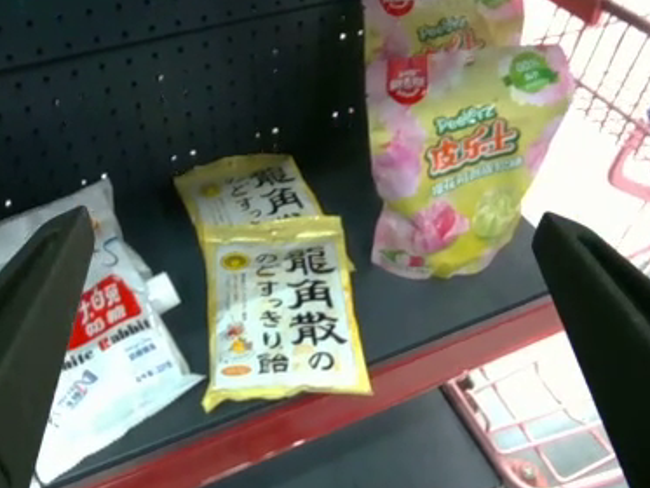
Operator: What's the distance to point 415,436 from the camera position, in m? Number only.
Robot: 0.857
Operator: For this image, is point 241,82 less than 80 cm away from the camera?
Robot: Yes.
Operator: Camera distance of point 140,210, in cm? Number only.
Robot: 58.7
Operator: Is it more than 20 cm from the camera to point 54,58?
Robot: Yes.
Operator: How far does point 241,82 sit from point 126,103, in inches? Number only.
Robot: 4.6
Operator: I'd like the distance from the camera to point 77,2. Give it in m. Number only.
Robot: 0.456
